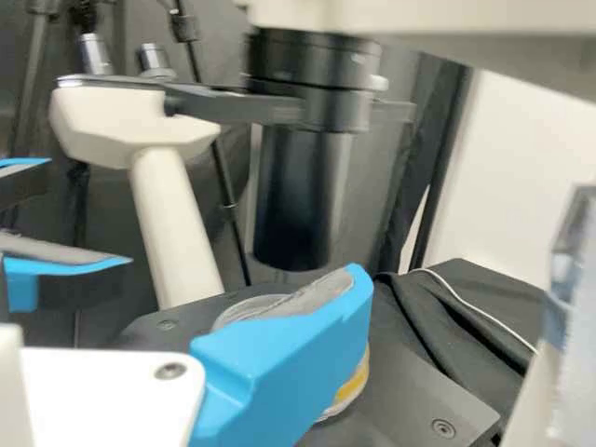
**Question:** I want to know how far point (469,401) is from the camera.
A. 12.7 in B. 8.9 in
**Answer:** B.

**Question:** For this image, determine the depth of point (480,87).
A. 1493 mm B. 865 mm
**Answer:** B.

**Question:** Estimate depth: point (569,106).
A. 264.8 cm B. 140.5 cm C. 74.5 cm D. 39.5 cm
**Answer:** C.

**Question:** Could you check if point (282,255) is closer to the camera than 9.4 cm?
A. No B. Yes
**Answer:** A.

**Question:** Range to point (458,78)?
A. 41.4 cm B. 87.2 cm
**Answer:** B.

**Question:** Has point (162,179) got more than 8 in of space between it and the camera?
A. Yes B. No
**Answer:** A.

